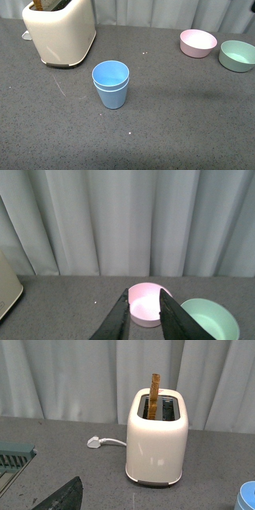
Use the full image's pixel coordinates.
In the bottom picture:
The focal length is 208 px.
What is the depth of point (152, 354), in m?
0.60
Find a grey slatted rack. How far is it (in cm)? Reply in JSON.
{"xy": [2, 461], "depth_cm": 60.8}
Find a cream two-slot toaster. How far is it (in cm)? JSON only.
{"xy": [157, 444], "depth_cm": 42.1}
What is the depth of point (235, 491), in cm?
49.8
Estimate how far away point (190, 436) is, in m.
0.70
